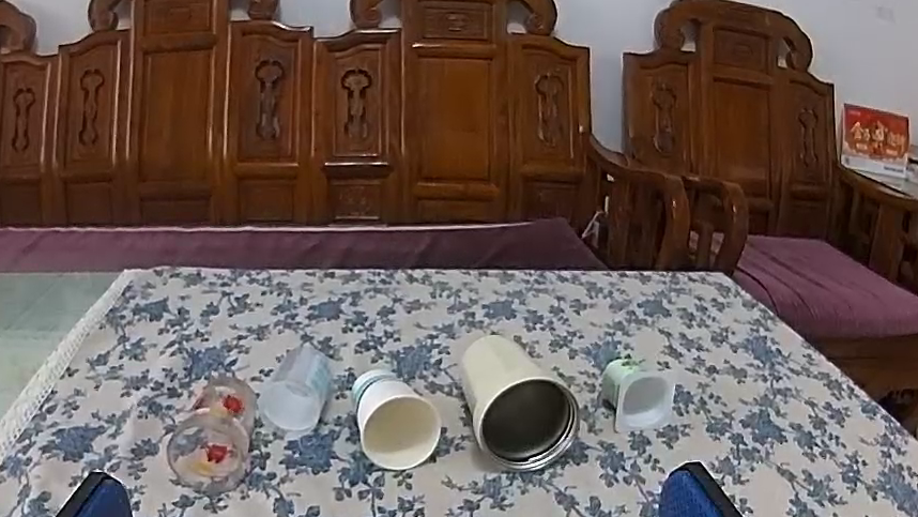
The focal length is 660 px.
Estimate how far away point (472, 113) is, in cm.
160.8
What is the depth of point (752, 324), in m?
0.852
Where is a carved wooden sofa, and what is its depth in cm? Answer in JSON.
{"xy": [335, 162], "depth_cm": 161.1}
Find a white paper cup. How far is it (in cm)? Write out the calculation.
Pixel: (396, 419)
Edge pixels: (356, 426), (436, 409)
Size in pixels = √((436 - 356)² + (426 - 409)²) = 82 px
Physical size ≈ 7.0 cm
Depth = focal length · physical size / size in pixels = 660 · 7.0 / 82 = 56.3 cm
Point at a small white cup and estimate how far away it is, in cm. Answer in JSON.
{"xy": [637, 394], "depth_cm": 61.5}
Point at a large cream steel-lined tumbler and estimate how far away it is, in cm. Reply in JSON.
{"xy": [517, 405], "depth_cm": 56.3}
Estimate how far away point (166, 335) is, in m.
0.791
